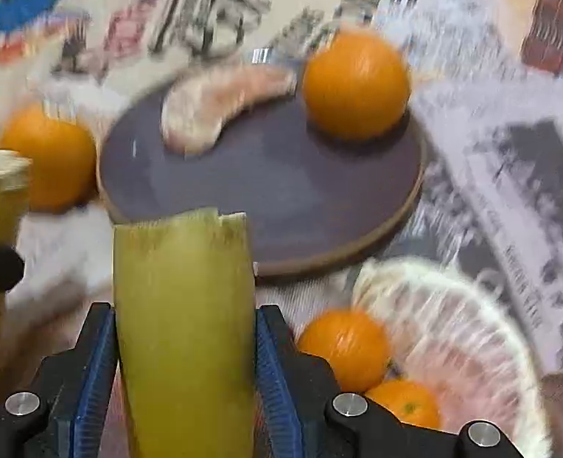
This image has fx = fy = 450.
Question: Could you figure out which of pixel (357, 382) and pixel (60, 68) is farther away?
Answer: pixel (60, 68)

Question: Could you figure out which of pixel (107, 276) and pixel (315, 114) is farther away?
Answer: pixel (315, 114)

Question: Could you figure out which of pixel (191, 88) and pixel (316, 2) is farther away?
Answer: pixel (316, 2)

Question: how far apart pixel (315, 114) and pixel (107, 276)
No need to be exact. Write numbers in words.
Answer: fifteen centimetres

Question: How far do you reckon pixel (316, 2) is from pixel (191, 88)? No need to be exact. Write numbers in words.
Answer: twenty-four centimetres

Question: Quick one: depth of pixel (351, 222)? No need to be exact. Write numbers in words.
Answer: twenty-three centimetres

